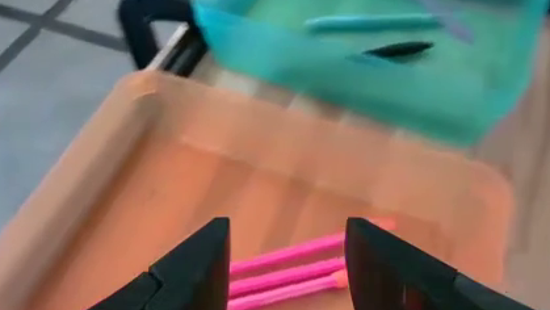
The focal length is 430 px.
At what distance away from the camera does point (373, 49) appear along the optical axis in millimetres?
389

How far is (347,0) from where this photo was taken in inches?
16.92

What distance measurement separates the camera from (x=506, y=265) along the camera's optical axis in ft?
0.905

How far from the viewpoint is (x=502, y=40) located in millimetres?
391

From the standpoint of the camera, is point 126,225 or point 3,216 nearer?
point 126,225

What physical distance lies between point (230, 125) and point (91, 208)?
0.116 m

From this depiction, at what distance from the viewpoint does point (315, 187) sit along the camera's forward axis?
12.26 inches

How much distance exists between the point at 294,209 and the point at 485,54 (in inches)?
8.94

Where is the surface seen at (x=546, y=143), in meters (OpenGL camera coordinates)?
(0.205, 0.008, -0.328)

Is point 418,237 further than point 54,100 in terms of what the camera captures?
No

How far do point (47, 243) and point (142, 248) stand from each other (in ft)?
0.196

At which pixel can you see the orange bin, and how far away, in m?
[162,175], 0.321 m

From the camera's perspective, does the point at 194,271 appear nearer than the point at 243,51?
Yes

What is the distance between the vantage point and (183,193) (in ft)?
1.019

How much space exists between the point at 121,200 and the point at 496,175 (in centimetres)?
24.8

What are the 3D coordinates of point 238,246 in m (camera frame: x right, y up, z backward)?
(-0.025, -0.062, -0.286)

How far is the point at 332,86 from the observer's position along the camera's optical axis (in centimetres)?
34.0

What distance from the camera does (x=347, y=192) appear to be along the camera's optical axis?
30.7cm
